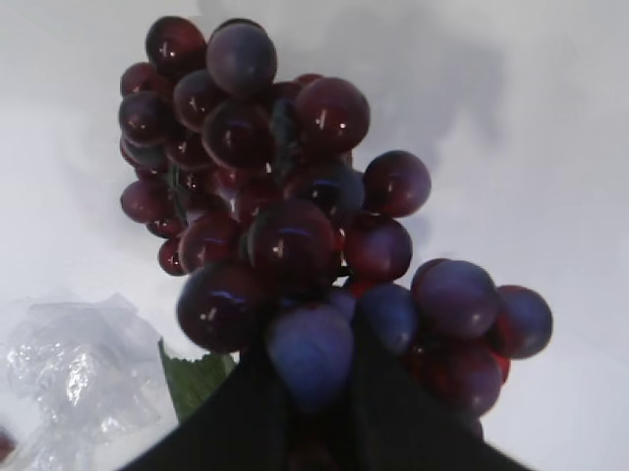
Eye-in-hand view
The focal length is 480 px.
What is the depth value of the point at (54, 125)? Round it. -> I'd say 22 cm.
What distance is the point at (513, 297) from the camera at? Round it. -> It's roughly 11 cm from the lens.
distance camera the point at (408, 401)
Round it. -> 8 cm or so.
